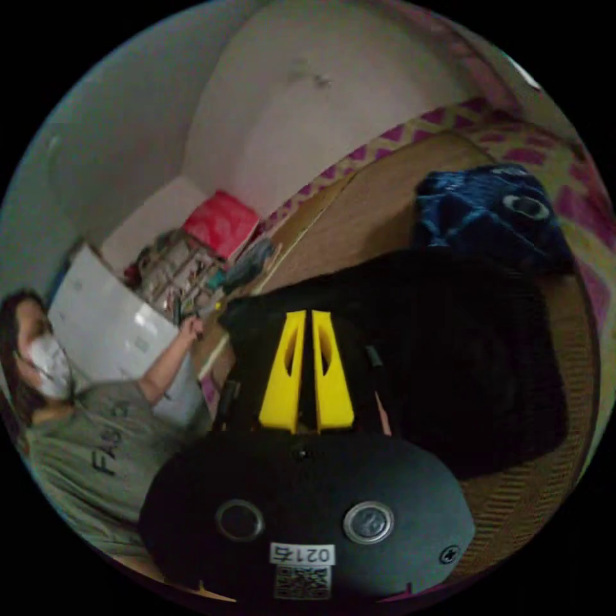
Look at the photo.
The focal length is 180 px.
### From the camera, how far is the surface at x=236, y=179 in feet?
7.8 feet

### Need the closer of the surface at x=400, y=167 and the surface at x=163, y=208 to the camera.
the surface at x=400, y=167

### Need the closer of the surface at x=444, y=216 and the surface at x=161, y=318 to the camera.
the surface at x=444, y=216

